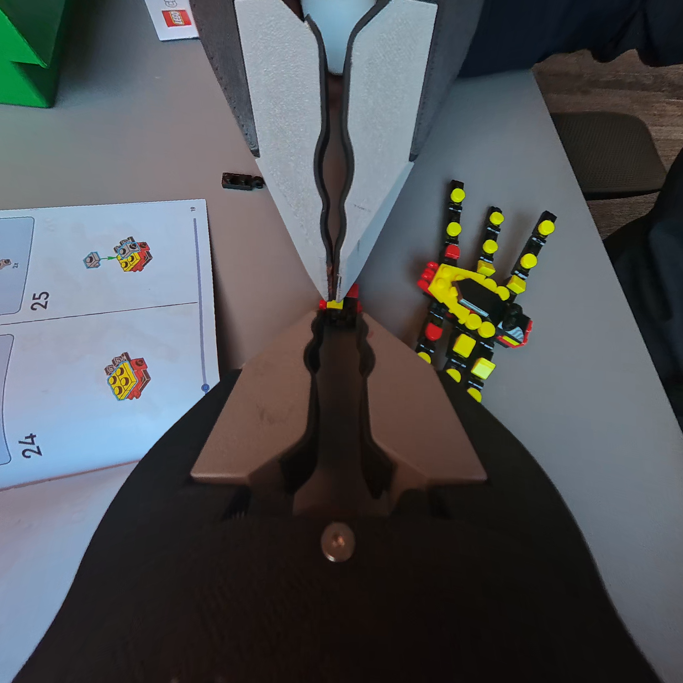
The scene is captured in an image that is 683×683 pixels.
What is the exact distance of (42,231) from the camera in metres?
0.143

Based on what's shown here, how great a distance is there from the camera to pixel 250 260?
15.7 cm

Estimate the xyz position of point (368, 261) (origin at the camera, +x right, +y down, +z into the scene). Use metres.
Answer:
(0.016, -0.047, 0.168)

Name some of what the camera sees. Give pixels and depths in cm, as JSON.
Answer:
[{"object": "open instruction booklet", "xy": [111, 332], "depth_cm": 13.2}, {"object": "grey table", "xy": [554, 462], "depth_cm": 15.5}, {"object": "green box", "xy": [27, 51], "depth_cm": 12.9}, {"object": "black-and-yellow lego model", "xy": [476, 295], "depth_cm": 14.7}]

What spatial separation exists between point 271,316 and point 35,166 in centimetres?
14.8

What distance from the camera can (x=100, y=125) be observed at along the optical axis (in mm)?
163

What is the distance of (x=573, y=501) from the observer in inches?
5.94

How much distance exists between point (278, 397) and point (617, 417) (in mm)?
199

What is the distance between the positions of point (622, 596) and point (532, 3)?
34.9cm

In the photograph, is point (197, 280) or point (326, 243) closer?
point (326, 243)

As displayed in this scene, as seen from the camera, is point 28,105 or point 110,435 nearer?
point 110,435

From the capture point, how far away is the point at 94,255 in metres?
0.144

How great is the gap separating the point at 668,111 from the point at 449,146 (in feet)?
7.639

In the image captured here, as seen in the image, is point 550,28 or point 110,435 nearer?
point 110,435

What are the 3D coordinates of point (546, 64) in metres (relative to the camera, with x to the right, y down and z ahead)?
(1.015, -1.373, 1.421)

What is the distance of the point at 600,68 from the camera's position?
148.4 centimetres

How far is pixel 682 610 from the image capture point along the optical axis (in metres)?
0.145

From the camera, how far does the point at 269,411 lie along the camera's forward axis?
0.260 feet
